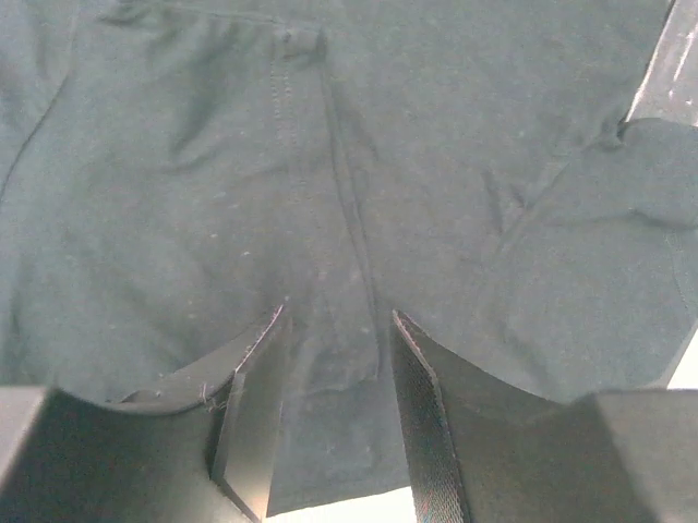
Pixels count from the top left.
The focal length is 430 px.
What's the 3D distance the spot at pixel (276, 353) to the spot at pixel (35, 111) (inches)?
approximately 6 inches
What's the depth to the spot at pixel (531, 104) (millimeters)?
approximately 212 millimeters
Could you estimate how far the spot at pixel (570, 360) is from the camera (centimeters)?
approximately 26 centimeters
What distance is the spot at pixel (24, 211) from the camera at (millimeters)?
approximately 178 millimeters
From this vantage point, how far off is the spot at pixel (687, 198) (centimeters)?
approximately 25 centimeters
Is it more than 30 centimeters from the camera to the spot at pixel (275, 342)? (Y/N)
N
